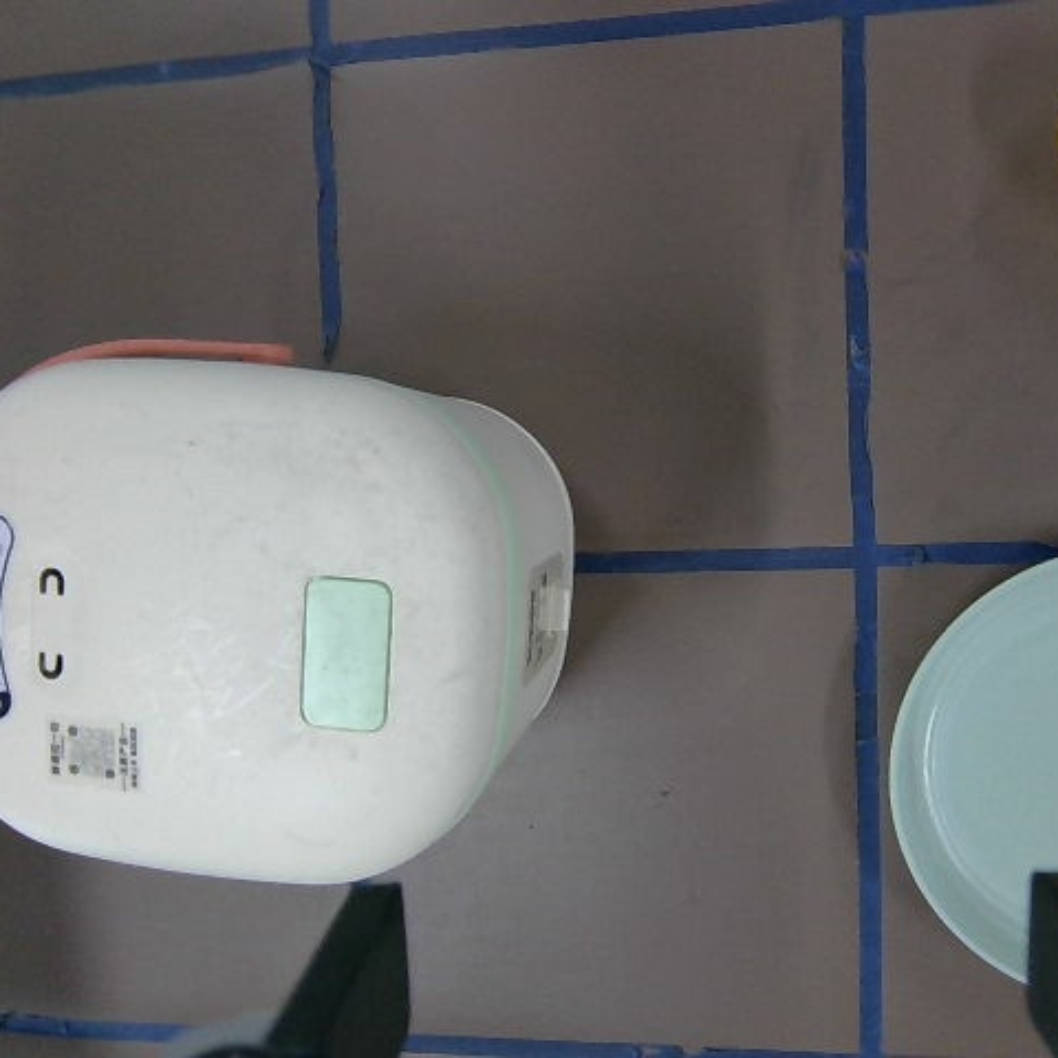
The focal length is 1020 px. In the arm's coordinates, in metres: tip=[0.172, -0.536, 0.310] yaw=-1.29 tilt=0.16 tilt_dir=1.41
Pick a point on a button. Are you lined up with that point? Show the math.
Button: pixel (349, 611)
Spot straight below the gripper: (763, 636)
Offset right in the image ≈ -0.115 m
Offset up in the image ≈ 0.033 m
Image right, in the arm's axes = (cos(yaw), sin(yaw)) = (cos(-1.29), sin(-1.29)) = (0.277, -0.961)
Image up, in the arm's axes = (-sin(yaw), cos(yaw)) = (0.961, 0.277)
Move = offset right × image right + offset up × image up = -0.115 × (0.277, -0.961) + 0.033 × (0.961, 0.277) = (0.000, 0.120) m
New position = tip + move = (0.172, -0.536) + (0.000, 0.120) = (0.172, -0.416) m
Distance to move = √(0.000² + 0.120²) = 0.120 m
Lined up (within 0.02 m)? 0.120 ≥ 0.02, so no
